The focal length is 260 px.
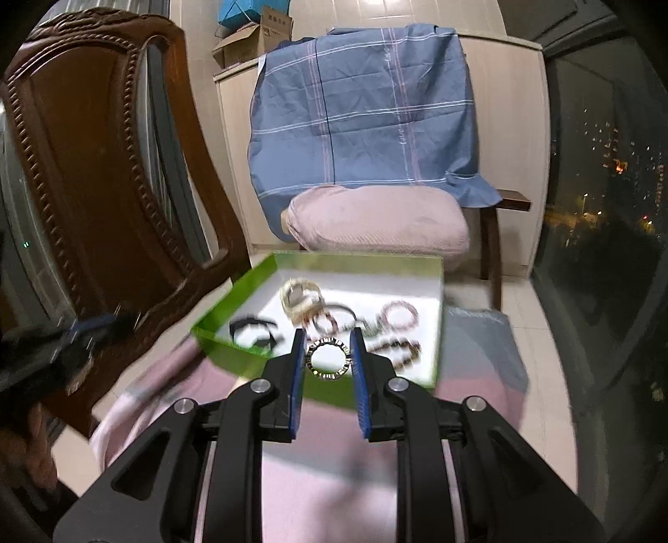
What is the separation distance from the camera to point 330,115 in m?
0.901

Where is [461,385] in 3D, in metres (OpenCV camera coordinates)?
(0.138, 0.120, 0.228)

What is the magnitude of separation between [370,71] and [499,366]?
40.87 inches

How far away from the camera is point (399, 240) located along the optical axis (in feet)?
1.300

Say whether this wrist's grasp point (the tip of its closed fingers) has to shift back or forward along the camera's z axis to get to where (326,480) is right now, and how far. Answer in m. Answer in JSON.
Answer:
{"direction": "forward", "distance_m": 0.042}

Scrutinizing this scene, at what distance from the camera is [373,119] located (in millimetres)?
866

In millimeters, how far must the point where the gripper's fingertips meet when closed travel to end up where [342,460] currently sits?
147

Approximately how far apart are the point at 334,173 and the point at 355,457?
37.25 inches

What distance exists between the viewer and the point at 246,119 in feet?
3.578

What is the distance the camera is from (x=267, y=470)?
7.16 inches

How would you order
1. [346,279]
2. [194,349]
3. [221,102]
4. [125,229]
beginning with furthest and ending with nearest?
1. [221,102]
2. [346,279]
3. [194,349]
4. [125,229]

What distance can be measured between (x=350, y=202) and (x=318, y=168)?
0.476m

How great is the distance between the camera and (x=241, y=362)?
0.260 metres

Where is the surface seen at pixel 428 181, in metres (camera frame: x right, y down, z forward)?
(0.374, -0.342, 0.882)

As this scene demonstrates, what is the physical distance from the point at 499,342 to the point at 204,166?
492mm

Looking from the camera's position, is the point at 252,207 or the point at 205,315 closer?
the point at 205,315

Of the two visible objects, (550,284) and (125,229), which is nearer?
(125,229)

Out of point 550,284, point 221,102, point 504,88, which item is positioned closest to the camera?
point 504,88

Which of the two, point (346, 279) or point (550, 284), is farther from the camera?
point (550, 284)

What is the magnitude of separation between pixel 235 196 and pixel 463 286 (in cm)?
127.1

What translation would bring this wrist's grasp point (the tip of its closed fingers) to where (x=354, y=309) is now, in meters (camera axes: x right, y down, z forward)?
(0.034, 0.019, 0.243)

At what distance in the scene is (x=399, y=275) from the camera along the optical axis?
360mm

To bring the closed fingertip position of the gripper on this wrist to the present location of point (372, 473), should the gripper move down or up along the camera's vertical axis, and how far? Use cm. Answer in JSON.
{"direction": "down", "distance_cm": 13.9}

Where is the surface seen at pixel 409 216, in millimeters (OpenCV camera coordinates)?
(151, -106, 467)

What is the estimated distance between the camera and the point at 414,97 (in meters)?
0.771

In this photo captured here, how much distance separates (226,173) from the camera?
125.1 centimetres

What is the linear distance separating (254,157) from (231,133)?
15.15 inches
